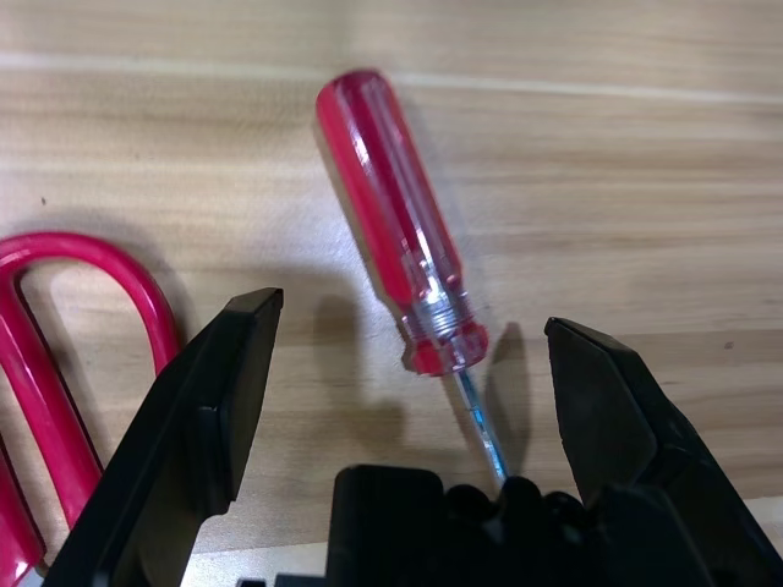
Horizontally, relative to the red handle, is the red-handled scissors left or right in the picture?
left

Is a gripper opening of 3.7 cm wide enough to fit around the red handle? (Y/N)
Y.

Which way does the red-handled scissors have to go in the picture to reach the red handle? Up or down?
up

